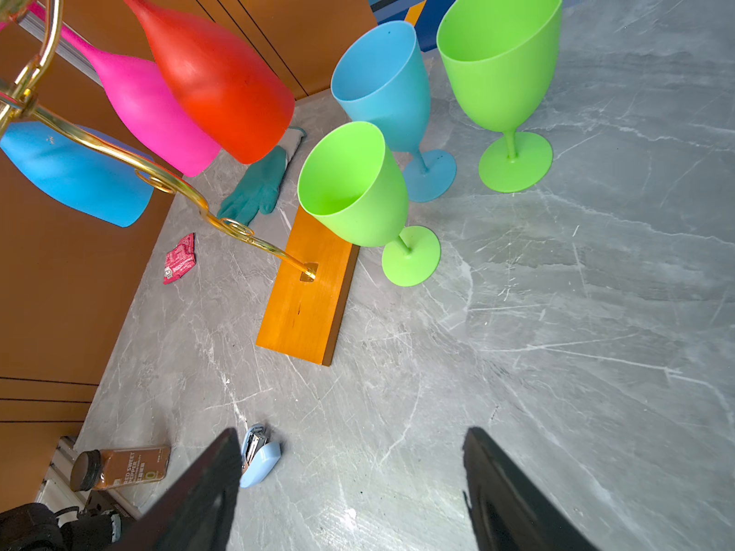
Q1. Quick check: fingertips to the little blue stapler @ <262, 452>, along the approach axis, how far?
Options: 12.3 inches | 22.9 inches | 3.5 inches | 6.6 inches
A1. 6.6 inches

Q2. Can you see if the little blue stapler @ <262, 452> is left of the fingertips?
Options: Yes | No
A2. Yes

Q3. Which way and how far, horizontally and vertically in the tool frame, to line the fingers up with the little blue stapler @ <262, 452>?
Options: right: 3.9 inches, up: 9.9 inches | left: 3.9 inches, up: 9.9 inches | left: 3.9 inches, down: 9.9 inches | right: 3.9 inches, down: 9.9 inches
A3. left: 3.9 inches, down: 9.9 inches

